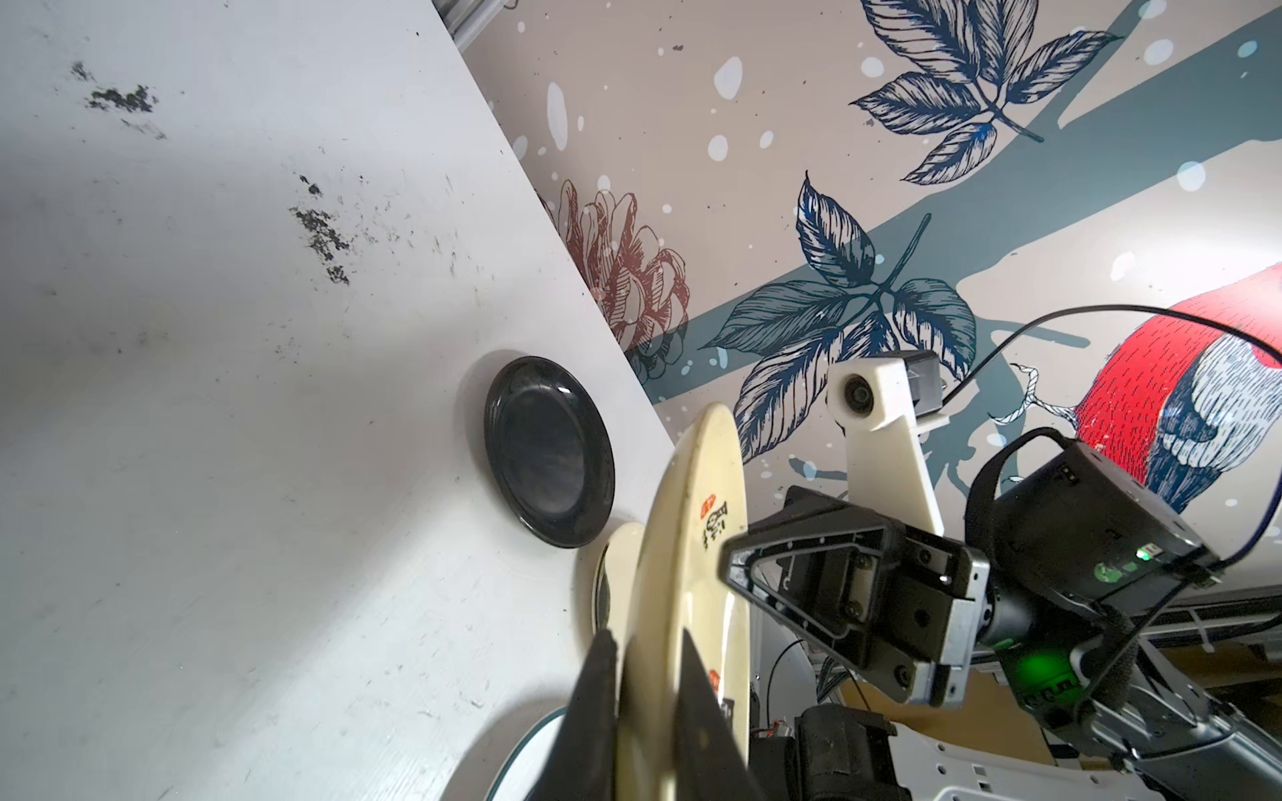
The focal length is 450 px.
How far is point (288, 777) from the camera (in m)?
0.183
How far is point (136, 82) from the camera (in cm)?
22.0
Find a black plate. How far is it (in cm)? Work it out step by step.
Pixel: (548, 451)
Opposite edges: (510, 362), (588, 542)
Apparent size = sqrt((588 - 510)**2 + (542 - 362)**2) = 196 px
Actual size ~ 14.9 cm
Depth = focal length * actual size / apparent size = 450 * 14.9 / 196 = 34.2 cm
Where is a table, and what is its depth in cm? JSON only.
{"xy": [207, 348], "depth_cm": 20.9}
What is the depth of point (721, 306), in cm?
57.1
